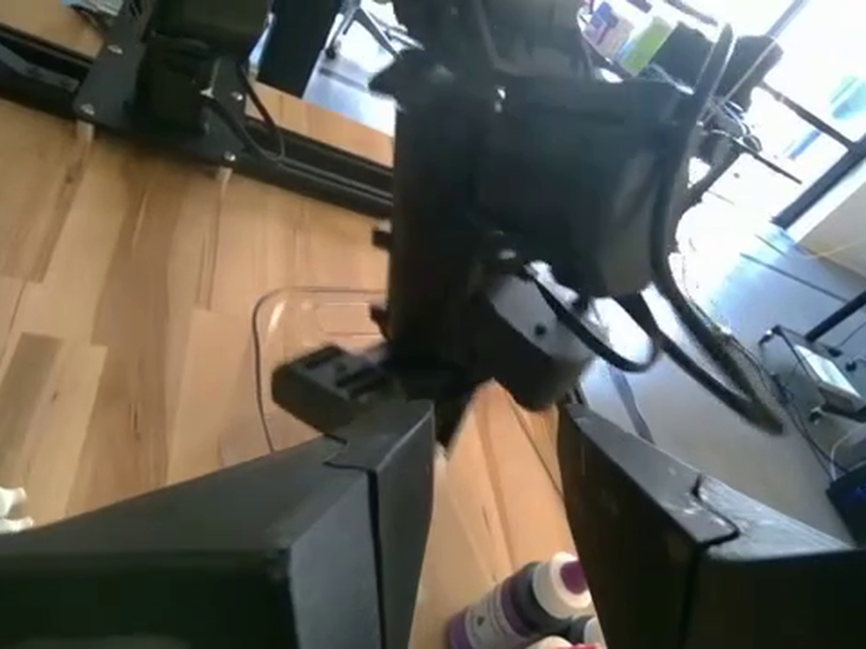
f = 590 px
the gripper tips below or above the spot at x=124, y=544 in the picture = Above
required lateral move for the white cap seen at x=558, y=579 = Right
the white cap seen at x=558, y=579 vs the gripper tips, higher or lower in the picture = Lower
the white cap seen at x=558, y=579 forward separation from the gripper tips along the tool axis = 12.5 cm
